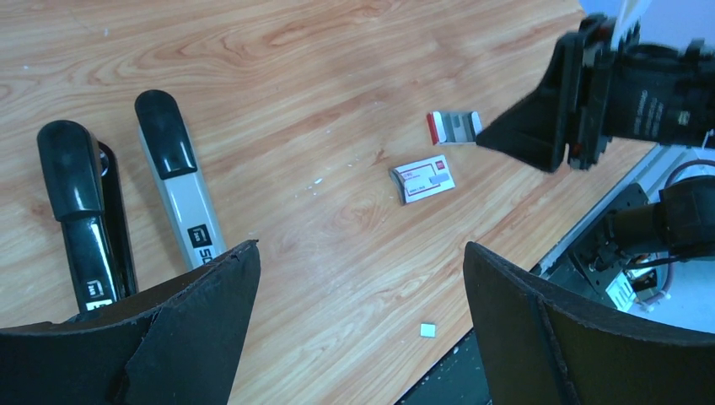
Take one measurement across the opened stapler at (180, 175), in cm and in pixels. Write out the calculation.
True size ≈ 3.1 cm
Edges: (156, 184), (200, 169)
Apparent size = √((200 - 156)² + (184 - 169)²) = 46 px
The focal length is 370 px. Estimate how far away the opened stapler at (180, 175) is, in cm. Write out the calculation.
Distance = focal length × true size / apparent size = 370 × 3.1 / 46 = 24.9 cm
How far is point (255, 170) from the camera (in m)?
0.33
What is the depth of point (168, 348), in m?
0.08
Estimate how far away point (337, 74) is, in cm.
38.8
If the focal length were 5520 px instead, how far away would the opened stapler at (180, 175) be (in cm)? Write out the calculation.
Distance = focal length × true size / apparent size = 5520 × 3.1 / 46 = 372.0 cm
